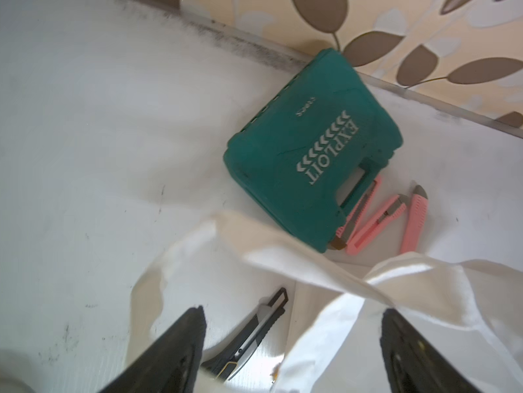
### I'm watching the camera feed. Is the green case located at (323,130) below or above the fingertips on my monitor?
above

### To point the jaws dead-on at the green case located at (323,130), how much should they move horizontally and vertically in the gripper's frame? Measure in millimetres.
right: 44 millimetres / up: 23 millimetres

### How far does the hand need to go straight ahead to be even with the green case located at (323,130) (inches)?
10.3 inches

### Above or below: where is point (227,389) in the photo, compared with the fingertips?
below

